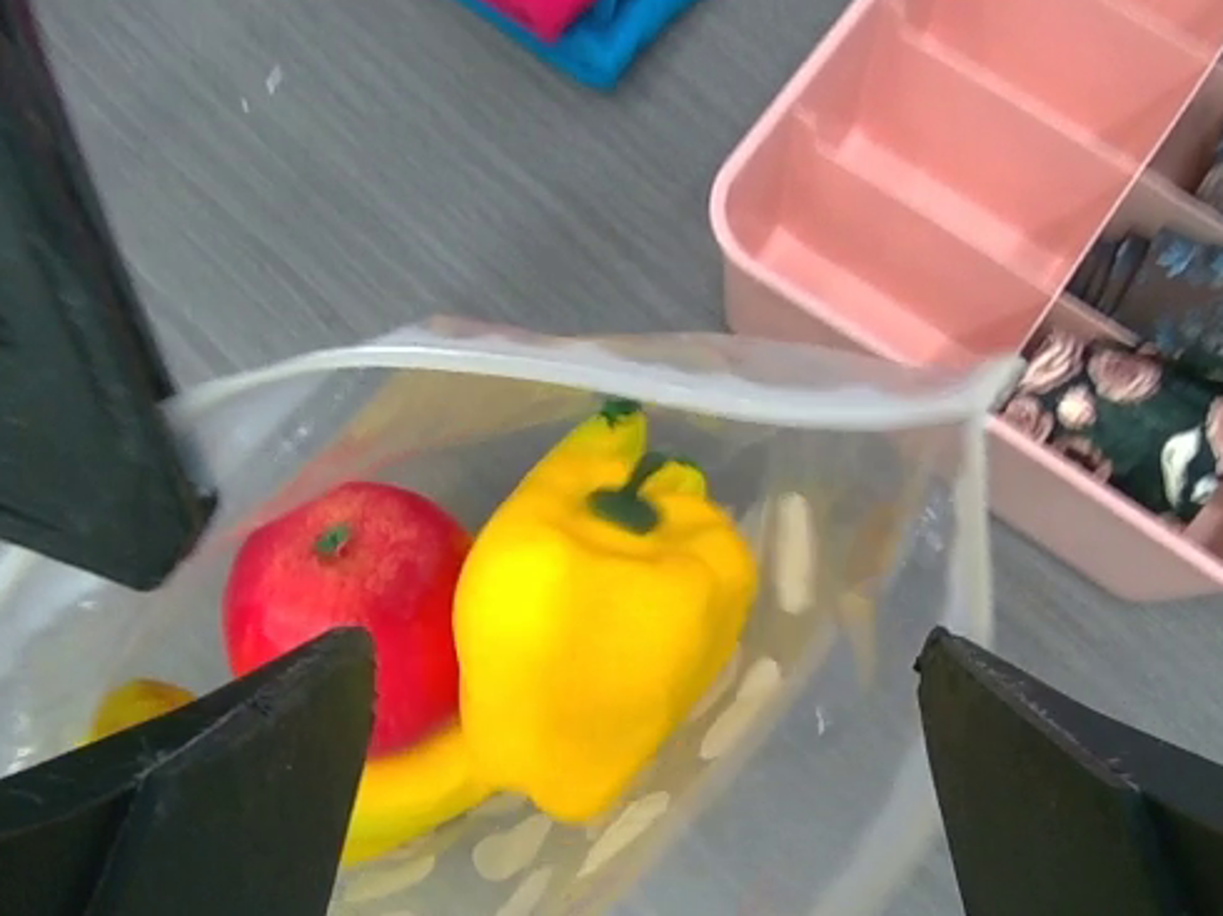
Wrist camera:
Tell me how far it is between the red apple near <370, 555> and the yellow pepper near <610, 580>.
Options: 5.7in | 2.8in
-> 2.8in
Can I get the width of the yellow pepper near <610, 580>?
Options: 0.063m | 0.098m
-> 0.098m
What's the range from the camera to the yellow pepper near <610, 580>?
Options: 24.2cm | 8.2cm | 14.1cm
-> 24.2cm
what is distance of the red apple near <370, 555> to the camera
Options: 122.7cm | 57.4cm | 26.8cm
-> 26.8cm
